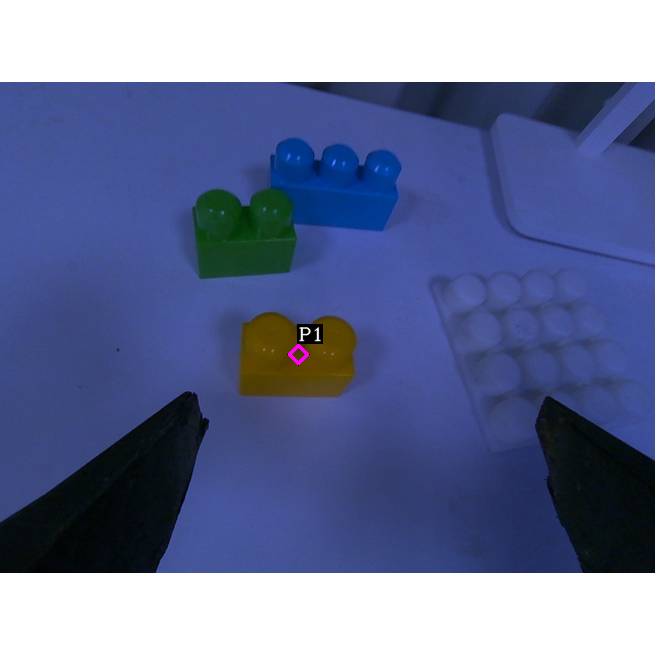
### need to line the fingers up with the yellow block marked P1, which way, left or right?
Left

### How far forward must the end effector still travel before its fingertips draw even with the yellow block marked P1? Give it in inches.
About 4.3 inches

